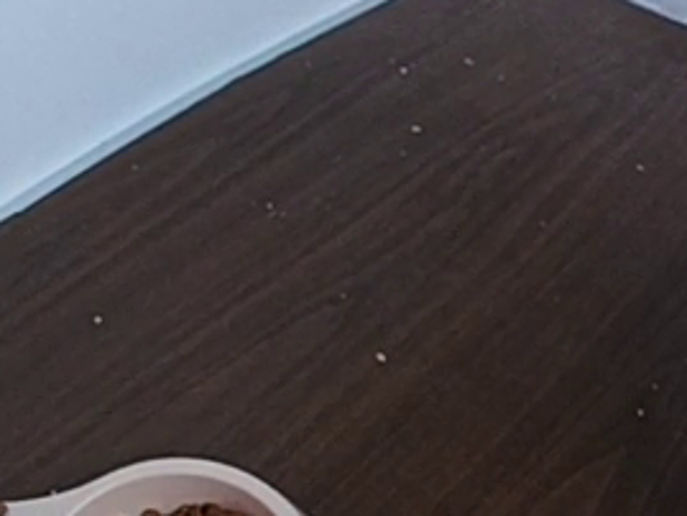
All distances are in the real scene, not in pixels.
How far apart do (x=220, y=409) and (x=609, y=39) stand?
0.513 meters

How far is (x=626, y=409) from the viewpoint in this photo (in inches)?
18.01

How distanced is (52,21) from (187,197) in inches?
6.50

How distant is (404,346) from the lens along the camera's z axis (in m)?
0.499

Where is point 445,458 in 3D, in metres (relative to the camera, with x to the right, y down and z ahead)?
(0.053, 0.106, 0.442)

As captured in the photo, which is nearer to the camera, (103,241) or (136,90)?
(103,241)

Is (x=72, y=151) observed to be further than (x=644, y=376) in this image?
Yes

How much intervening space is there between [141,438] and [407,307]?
0.581 ft

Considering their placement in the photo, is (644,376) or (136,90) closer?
(644,376)

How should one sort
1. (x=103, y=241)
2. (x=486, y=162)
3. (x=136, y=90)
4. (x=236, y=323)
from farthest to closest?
(x=136, y=90) → (x=486, y=162) → (x=103, y=241) → (x=236, y=323)

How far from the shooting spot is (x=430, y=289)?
0.533 metres

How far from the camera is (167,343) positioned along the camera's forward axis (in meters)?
0.509

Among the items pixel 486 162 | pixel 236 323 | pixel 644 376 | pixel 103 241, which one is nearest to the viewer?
pixel 644 376

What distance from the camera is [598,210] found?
0.583 m

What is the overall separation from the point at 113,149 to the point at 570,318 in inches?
14.54

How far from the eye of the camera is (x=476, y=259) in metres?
0.550

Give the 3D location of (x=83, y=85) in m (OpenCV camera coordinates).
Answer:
(-0.201, -0.132, 0.635)

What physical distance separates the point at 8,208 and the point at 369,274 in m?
0.279

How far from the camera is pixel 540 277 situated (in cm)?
53.6

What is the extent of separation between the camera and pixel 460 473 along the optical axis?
0.435 metres

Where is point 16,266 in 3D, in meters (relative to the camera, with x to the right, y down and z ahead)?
(-0.225, 0.003, 0.564)

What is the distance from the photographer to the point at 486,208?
1.923ft

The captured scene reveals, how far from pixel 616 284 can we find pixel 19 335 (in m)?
0.381
